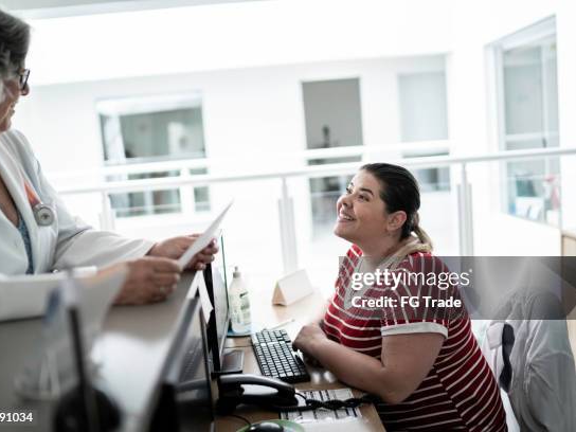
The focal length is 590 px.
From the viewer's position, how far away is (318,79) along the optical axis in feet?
23.6

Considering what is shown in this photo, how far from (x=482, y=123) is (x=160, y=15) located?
3534 millimetres

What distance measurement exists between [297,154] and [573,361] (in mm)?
4916

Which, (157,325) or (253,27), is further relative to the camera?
(253,27)

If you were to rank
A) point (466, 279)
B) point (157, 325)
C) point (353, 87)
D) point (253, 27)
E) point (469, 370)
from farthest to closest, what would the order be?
point (353, 87) → point (253, 27) → point (466, 279) → point (469, 370) → point (157, 325)

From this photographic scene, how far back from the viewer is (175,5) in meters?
2.54

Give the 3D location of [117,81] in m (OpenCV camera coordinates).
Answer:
(-2.09, -1.65, 7.15)

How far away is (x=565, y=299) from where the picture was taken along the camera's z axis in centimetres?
255

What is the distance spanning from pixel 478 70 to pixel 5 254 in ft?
16.7

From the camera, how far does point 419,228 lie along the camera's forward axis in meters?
1.73

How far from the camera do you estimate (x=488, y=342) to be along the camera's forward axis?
1.56 meters

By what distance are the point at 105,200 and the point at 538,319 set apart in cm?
233

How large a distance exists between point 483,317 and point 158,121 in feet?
20.6

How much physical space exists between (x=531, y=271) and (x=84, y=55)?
20.5 ft

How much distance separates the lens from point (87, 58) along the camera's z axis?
265 inches

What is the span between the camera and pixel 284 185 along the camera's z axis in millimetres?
3014

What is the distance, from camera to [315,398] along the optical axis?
53.2 inches

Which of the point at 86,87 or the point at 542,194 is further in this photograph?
the point at 86,87

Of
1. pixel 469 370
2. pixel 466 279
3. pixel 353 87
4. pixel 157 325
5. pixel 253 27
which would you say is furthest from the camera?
pixel 353 87

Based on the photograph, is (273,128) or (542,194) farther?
(273,128)

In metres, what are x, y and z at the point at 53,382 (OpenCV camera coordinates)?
(-0.21, 0.15, 0.51)

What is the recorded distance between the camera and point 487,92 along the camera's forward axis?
5.33 metres

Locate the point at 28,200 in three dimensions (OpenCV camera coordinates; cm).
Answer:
(-57, -3, 129)
